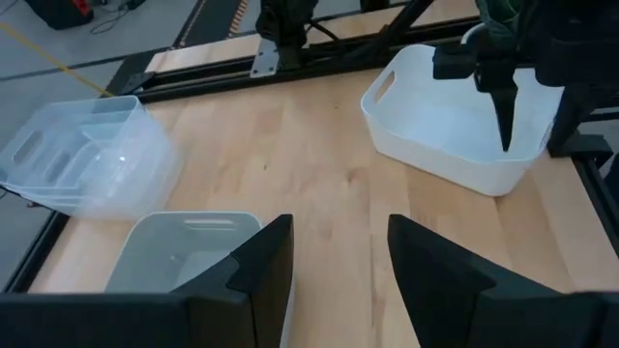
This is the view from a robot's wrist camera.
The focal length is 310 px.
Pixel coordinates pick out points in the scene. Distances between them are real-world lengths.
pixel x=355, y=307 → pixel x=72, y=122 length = 51.0 centimetres
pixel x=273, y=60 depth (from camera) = 57.1 centimetres
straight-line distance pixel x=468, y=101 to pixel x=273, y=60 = 33.9 centimetres
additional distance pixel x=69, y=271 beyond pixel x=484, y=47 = 17.9 centimetres
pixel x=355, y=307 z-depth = 32.6 centimetres
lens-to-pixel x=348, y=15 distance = 63.9 centimetres
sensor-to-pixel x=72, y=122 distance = 49.3 centimetres
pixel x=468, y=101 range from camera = 42.4 centimetres
